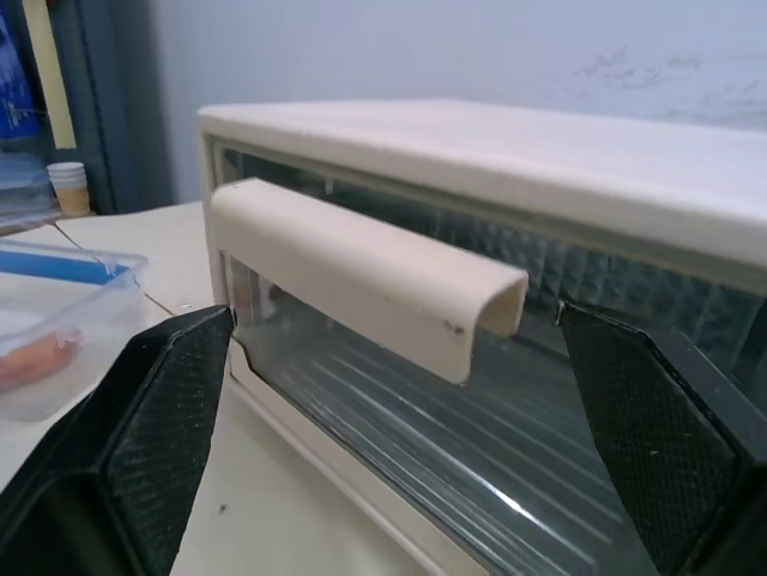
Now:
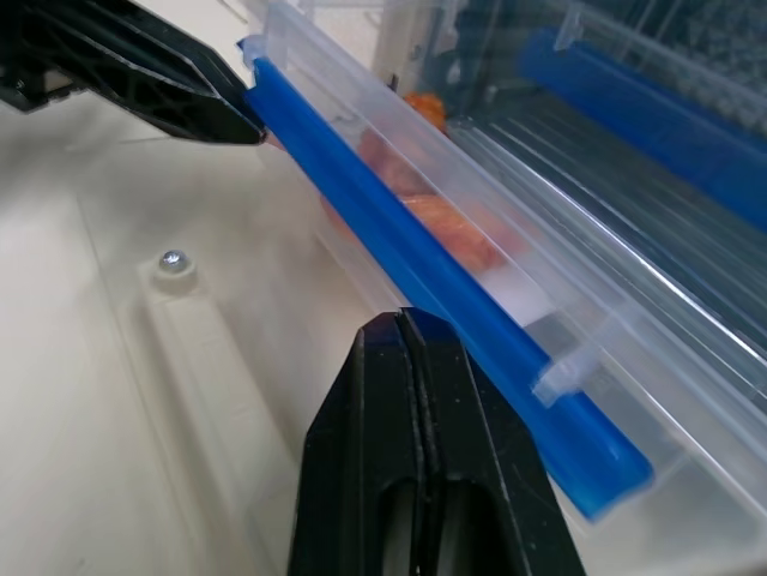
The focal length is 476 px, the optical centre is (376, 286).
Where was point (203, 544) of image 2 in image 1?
out of view
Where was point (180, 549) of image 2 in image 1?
out of view
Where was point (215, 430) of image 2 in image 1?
out of view
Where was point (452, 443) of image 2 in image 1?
on the gripper
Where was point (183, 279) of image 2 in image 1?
out of view
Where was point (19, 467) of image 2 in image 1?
out of view
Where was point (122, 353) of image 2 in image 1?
out of view
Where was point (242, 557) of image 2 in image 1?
out of view
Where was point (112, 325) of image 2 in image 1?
out of view
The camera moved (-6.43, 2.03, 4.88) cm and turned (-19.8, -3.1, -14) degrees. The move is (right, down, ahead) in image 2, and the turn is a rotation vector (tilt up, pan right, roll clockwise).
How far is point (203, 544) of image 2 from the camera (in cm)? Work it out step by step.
Same point in image 1: out of view, so can't triangulate
Depth by eye: about 13.0 cm
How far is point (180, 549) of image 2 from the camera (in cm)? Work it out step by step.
Same point in image 1: out of view, so can't triangulate
Depth by eye: about 12.9 cm
